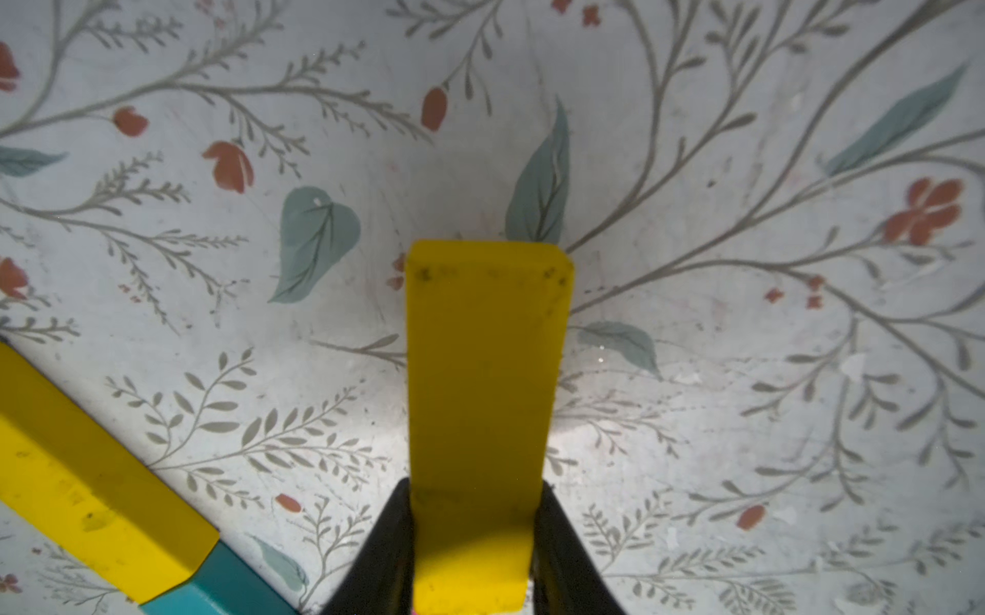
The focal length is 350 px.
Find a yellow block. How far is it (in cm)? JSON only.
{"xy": [500, 364], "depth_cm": 6.9}
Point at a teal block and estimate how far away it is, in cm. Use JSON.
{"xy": [223, 590], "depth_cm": 12.3}
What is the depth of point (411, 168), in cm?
8.3
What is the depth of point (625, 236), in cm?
8.6
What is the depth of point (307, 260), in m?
0.092
